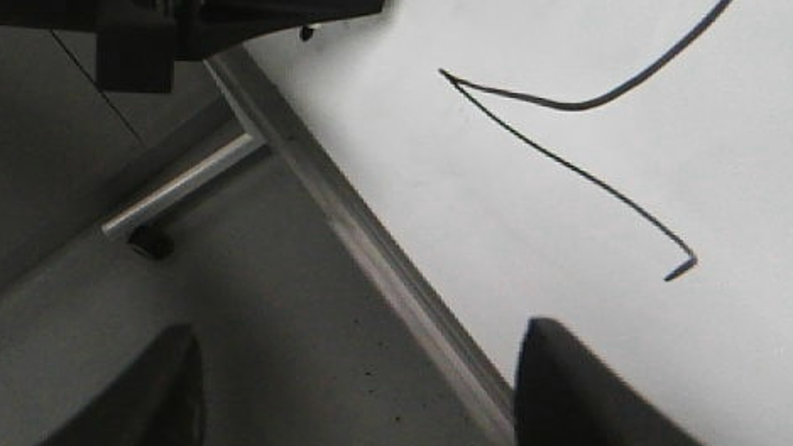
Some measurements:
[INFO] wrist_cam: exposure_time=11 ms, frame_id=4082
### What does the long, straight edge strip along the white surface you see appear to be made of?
Metal

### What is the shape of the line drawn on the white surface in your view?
An angular zigzag with a curved part

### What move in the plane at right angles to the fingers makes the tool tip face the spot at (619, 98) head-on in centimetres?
It needs 7.1 cm right and 0.5 cm up.

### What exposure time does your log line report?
The log line reports an exposure time of 11 ms.

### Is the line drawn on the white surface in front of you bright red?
No, it's dark, nearly black.

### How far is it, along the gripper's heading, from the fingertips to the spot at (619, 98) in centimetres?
Looks like 12.3 cm.

